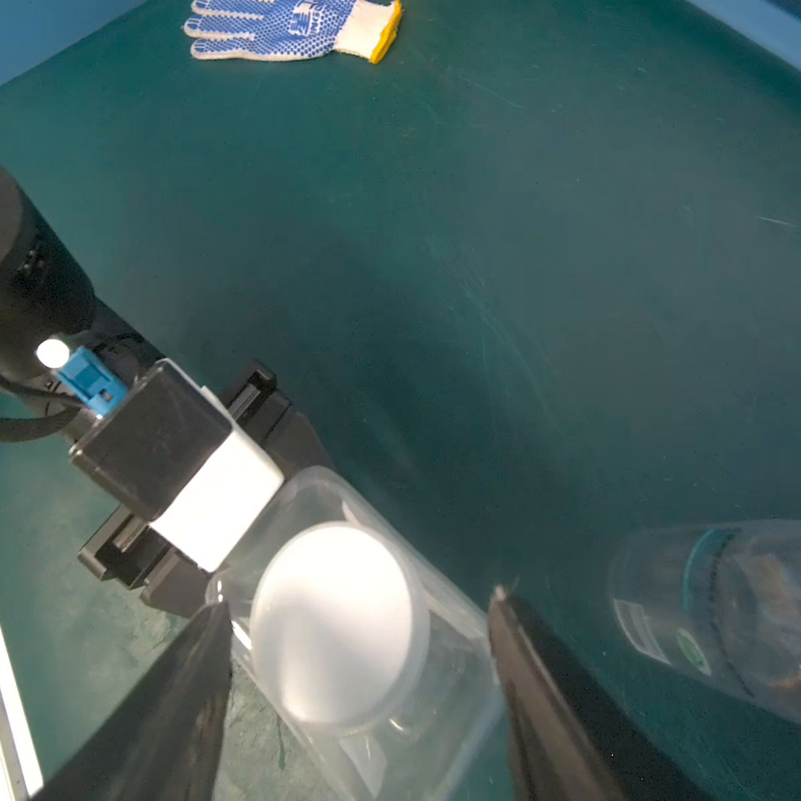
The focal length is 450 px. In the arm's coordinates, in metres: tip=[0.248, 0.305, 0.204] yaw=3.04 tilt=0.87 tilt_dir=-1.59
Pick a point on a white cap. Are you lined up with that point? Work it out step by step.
White cap: pixel (336, 635)
Where the gripper would land if lowered straight down: (355, 631)
Offset right in the image ≈ -0.004 m
Offset up in the image ≈ 0.000 m
Image right, in the arm's axes = (cos(yaw), sin(yaw)) = (cos(3.04), sin(3.04)) = (-0.995, 0.101)
Image up, in the arm's axes = (-sin(yaw), cos(yaw)) = (-0.101, -0.995)
Move = offset right · image right + offset up · image up = -0.004 · (-0.995, 0.101) + 0.000 · (-0.101, -0.995) = (0.004, 0.000) m
Goal = tip + move = (0.248, 0.305) + (0.004, 0.000) = (0.252, 0.305) m
Distance to move = √(0.004² + 0.000²) = 0.004 m
Lined up (within 0.02 m)? 0.004 < 0.02, so yes
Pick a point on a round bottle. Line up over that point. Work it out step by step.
Round bottle: pixel (794, 637)
Where the gripper would land if lowered straight down: (355, 631)
Offset right in the image ≈ 0.134 m
Offset up in the image ≈ -0.004 m
Image right, in the arm's axes = (cos(yaw), sin(yaw)) = (cos(3.04), sin(3.04)) = (-0.995, 0.101)
Image up, in the arm's axes = (-sin(yaw), cos(yaw)) = (-0.101, -0.995)
Move = offset right · image right + offset up · image up = 0.134 · (-0.995, 0.101) + (-0.004) · (-0.101, -0.995) = (-0.133, 0.018) m
Goal = tip + move = (0.248, 0.305) + (-0.133, 0.018) = (0.115, 0.323) m
Distance to move = √((-0.133)² + 0.018²) = 0.134 m
Lined up already (within 0.02 m)? 0.134 ≥ 0.02, so no
